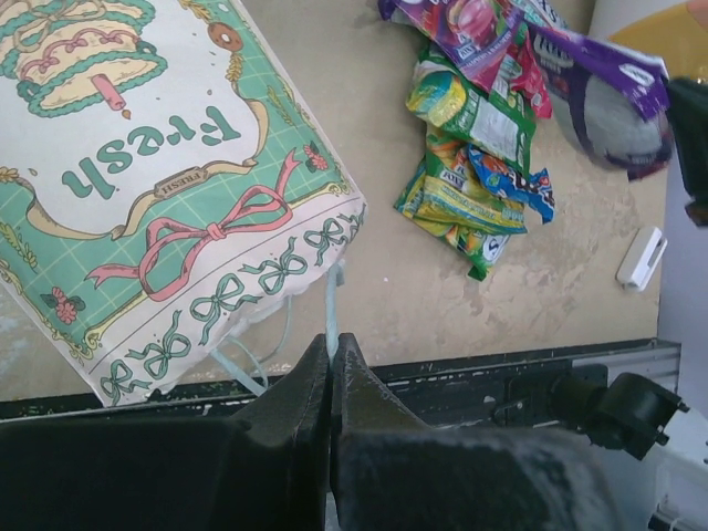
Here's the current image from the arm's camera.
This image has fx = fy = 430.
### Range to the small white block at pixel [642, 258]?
Its depth is about 64.2 centimetres.

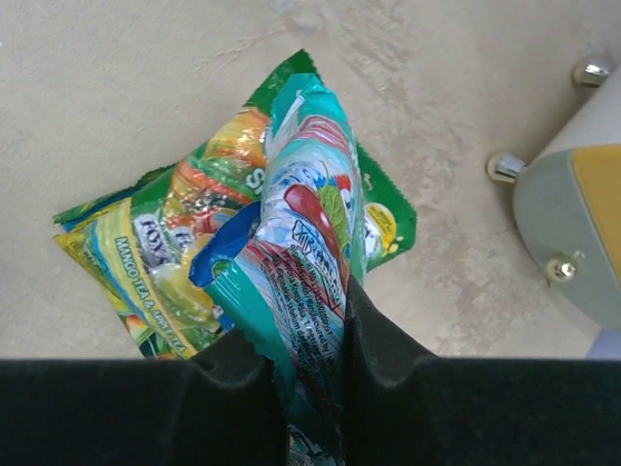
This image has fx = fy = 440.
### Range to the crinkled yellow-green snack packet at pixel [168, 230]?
Its depth is about 21.0 centimetres.

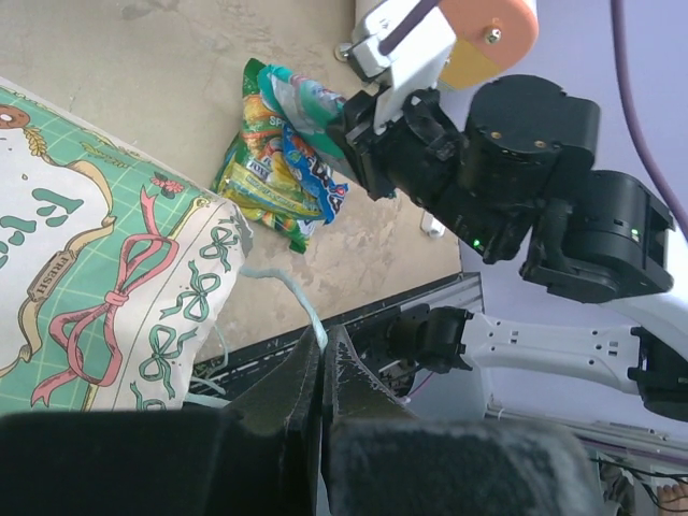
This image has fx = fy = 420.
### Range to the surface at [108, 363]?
Its depth is about 19.3 centimetres.

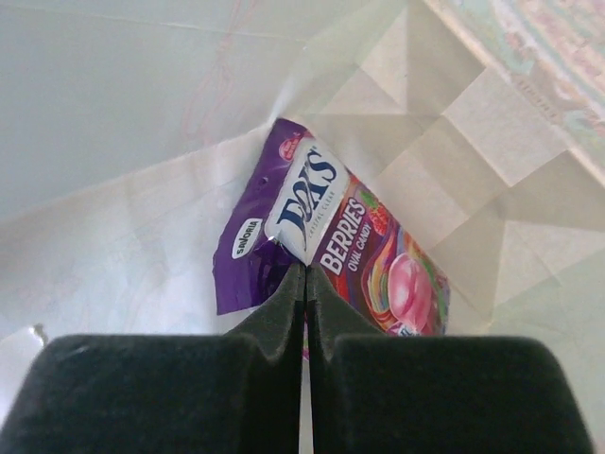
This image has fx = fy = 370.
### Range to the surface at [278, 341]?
Its depth is about 7.4 centimetres.

